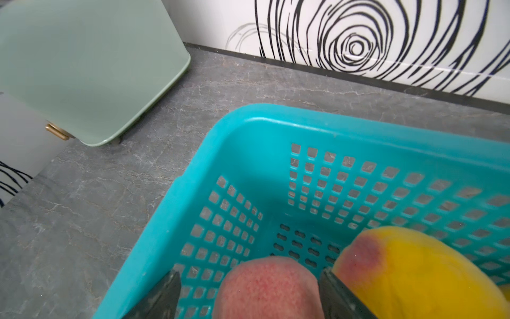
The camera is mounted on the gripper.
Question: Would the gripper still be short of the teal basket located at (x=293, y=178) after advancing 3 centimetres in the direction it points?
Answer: yep

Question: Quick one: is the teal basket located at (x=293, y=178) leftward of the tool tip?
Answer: nope

